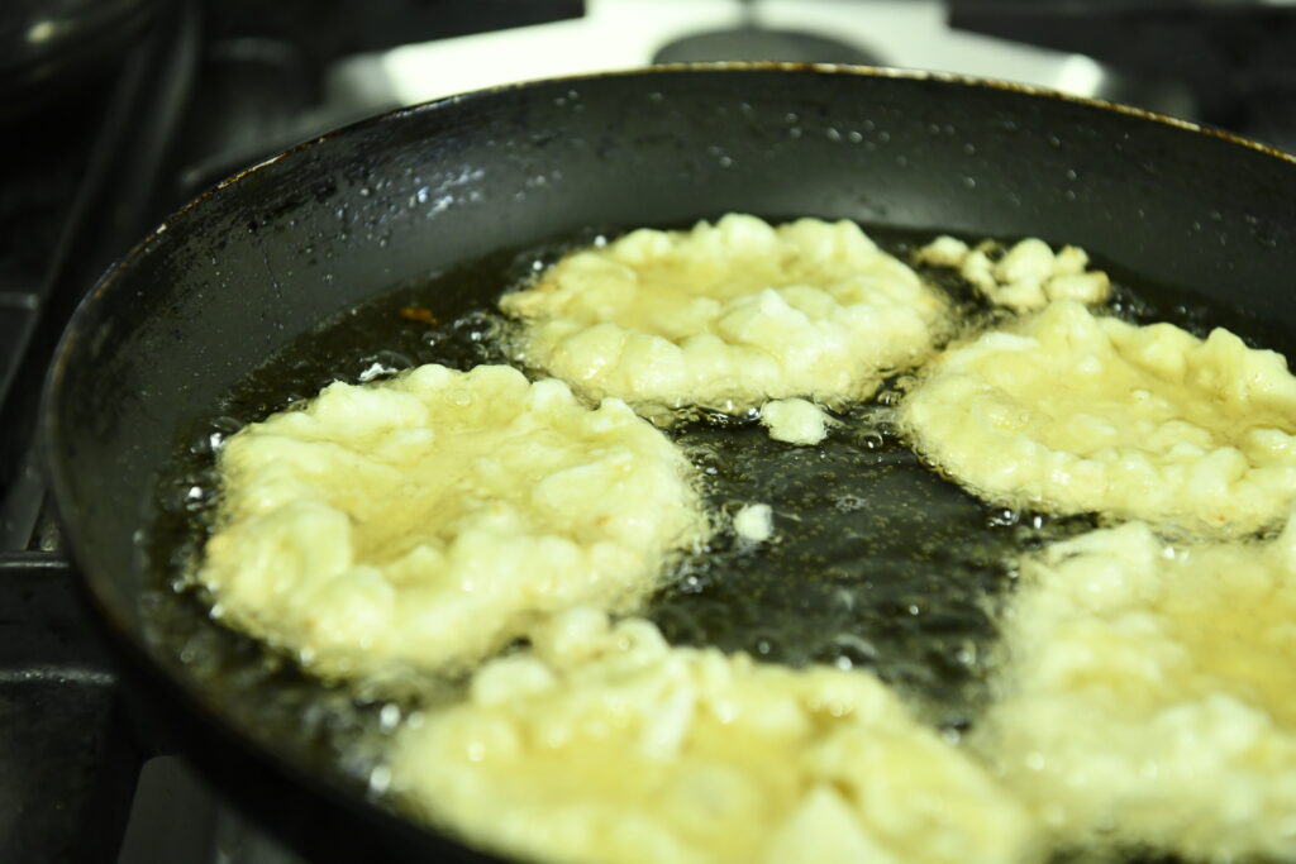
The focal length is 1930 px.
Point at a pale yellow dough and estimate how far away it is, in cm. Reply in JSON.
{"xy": [439, 518], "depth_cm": 35.8}
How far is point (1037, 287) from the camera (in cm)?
42.6
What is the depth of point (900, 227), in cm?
45.3
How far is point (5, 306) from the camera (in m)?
0.47
